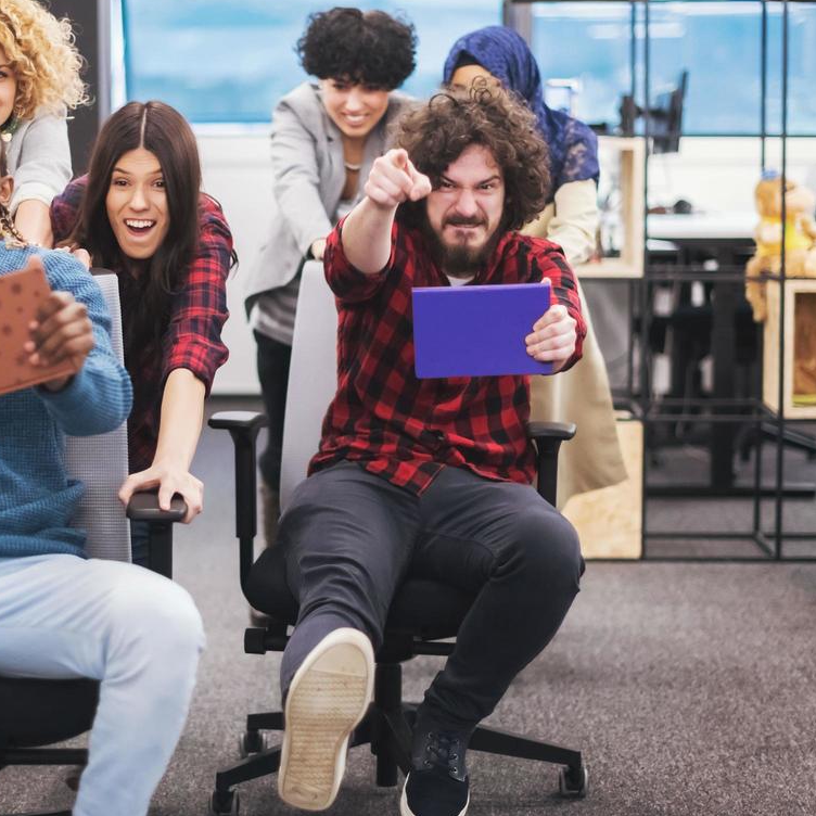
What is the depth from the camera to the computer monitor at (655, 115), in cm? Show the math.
Edges: (678, 76), (678, 150)
True span across the line of sight: about 29.8 cm
Span in the image = 150 - 76 = 74 px
Focal length: about 1460 px
Depth = focal length * true span / span in the image = 1460 * 29.8 / 74 = 587.9 cm
